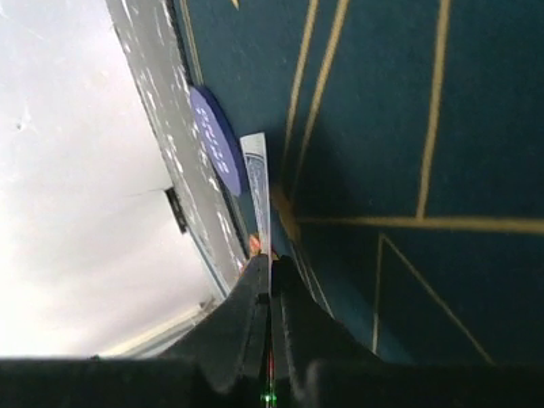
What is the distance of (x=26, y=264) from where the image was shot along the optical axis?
2.227 feet

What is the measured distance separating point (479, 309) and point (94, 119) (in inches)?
22.25

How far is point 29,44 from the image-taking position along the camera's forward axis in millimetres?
503

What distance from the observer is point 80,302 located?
2.525ft

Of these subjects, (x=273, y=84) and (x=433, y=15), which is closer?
(x=433, y=15)

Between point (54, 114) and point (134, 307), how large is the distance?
0.373 meters

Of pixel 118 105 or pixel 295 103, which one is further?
pixel 118 105

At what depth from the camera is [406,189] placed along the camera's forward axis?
9.1cm

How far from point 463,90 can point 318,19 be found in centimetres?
3.7

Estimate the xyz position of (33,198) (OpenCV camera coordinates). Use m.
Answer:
(-0.279, -0.007, 0.621)

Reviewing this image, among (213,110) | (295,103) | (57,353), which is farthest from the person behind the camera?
(57,353)

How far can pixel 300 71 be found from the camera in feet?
0.365

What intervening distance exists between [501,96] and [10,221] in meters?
0.657

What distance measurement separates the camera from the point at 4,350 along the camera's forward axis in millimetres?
754

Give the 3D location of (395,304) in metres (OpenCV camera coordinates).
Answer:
(0.028, 0.022, 0.119)

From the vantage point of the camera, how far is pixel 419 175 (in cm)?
8.5

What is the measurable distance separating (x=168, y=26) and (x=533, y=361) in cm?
21.9

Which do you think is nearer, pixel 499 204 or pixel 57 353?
pixel 499 204

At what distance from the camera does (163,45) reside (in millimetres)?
283

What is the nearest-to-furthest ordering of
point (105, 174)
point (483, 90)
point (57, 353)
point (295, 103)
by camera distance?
1. point (483, 90)
2. point (295, 103)
3. point (105, 174)
4. point (57, 353)

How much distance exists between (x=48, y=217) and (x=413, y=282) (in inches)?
24.48

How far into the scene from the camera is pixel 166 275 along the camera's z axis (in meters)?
0.822

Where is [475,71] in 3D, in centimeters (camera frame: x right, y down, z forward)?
(2.4, -1.6, 6.2)
